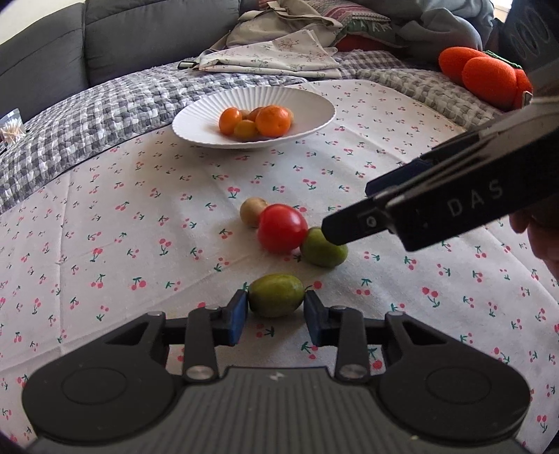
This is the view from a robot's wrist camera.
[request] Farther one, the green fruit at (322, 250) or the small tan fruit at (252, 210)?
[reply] the small tan fruit
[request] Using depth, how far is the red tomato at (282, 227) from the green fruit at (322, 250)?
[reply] 1.3 inches
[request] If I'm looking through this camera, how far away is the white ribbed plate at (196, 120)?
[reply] 12.8 inches
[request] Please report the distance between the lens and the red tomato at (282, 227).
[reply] 7.3 inches
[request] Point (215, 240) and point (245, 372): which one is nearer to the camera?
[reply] point (245, 372)
